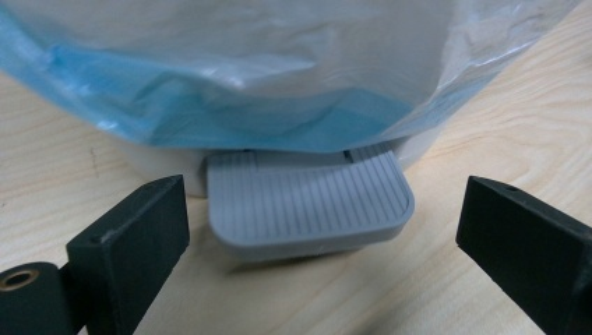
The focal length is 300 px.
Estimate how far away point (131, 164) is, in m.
0.134
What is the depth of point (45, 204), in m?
0.125
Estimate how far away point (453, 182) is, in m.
0.149
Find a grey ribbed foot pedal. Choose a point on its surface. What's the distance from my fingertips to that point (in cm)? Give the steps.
Where the fingertips would meet: pixel (321, 187), depth ≈ 11.4 cm
Grey ribbed foot pedal: pixel (307, 203), depth ≈ 10.0 cm
Forward = object depth − fingertip depth = 10.0 − 11.4 = -1.4 cm
Right of the fingertips ≈ -0.6 cm
Down from the fingertips ≈ 0.4 cm
Straight-line distance = √(forward² + right² + down²) = √((-1.4)² + (-0.6)² + 0.4²) = 1.6 cm
